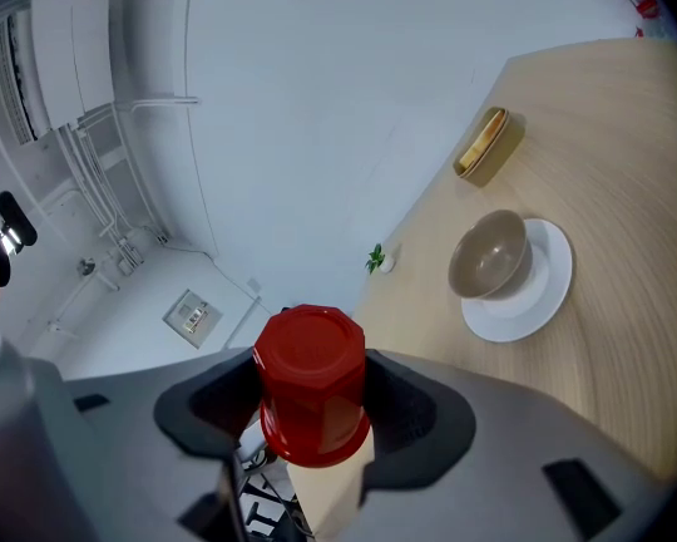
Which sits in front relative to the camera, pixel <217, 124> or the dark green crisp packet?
Not found
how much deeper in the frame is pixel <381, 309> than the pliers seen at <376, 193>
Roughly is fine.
No pliers visible
how far away is pixel <385, 315> from the camera in this shot
Roughly is fine.
Around 52 centimetres
Locate the red cup and estimate the distance from the camera (cm).
<311, 384>, 7 centimetres
